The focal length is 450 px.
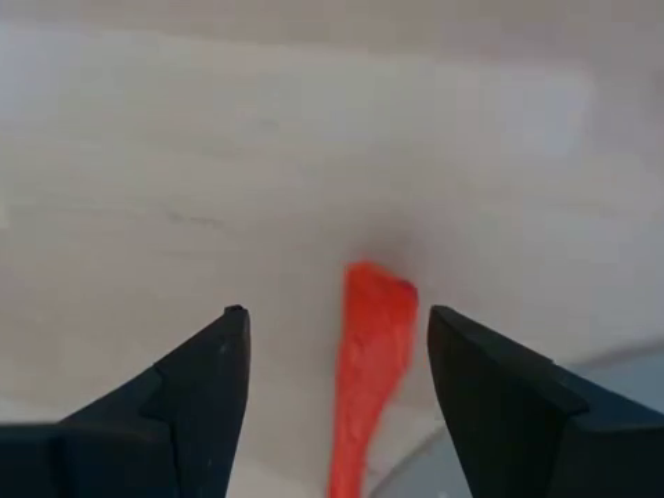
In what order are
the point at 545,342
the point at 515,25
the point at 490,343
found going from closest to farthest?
the point at 490,343 < the point at 515,25 < the point at 545,342

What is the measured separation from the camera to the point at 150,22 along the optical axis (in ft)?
0.575

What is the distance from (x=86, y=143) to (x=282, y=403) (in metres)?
0.148

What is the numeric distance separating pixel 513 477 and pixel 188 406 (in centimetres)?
5.4

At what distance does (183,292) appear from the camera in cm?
20.0

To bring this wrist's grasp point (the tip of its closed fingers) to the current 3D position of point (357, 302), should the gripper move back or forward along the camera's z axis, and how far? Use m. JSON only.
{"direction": "forward", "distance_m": 0.062}

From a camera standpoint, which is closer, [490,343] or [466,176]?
[490,343]

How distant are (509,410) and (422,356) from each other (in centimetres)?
11.5

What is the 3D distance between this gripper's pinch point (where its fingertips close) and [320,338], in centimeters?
8.7

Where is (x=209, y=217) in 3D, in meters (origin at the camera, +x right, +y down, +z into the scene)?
(-0.053, -0.013, 0.190)

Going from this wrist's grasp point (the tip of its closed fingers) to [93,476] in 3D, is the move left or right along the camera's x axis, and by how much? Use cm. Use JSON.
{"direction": "left", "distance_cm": 2.1}

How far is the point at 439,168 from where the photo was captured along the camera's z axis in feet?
0.562

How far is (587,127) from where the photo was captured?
0.161 meters

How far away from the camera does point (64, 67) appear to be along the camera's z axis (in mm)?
185

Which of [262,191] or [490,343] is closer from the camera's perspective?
[490,343]

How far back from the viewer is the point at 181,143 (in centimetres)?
18.4

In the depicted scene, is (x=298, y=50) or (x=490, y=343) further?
(x=298, y=50)

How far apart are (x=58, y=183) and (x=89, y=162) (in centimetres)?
2.0

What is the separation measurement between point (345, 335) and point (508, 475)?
10.6cm

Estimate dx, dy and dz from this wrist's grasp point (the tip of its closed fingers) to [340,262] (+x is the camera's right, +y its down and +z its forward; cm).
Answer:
(0.1, -1.3, 7.5)

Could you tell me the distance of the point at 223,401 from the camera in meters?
0.074

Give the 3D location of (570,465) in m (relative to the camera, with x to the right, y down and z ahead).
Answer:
(0.032, 0.029, 0.062)

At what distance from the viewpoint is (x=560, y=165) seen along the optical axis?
0.165m

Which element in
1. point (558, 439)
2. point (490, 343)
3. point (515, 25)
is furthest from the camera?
point (515, 25)

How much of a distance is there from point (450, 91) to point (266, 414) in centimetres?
15.9

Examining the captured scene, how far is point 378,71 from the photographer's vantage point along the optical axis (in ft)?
0.548

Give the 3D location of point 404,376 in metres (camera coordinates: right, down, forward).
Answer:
(0.030, 0.054, 0.192)
